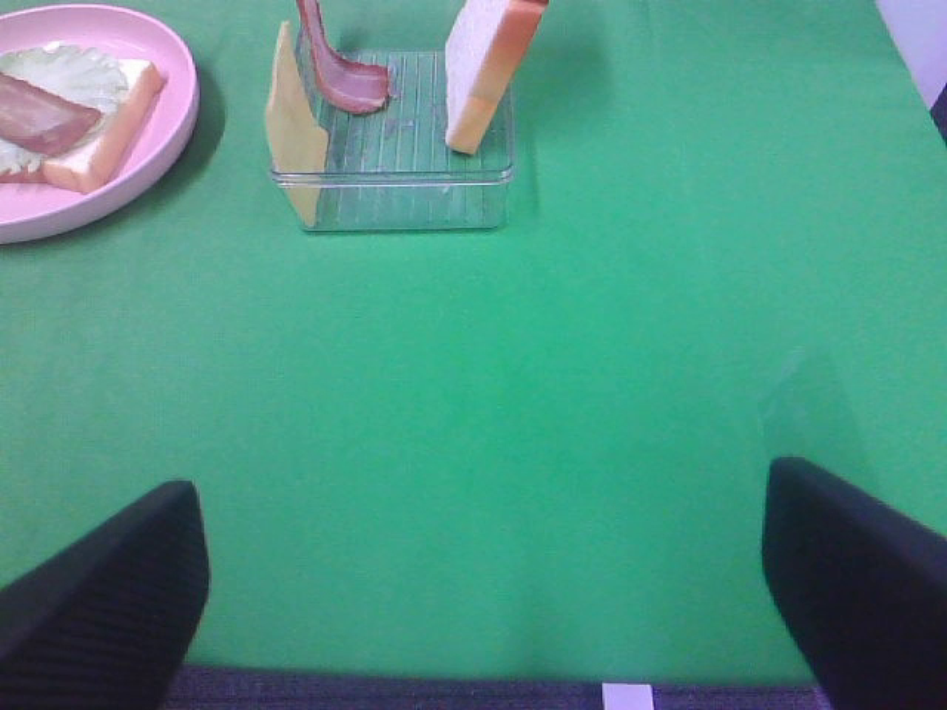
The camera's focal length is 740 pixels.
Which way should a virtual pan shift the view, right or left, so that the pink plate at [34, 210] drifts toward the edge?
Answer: right
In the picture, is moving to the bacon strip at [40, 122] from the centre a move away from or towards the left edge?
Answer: towards
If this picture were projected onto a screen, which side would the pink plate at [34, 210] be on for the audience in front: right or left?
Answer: left
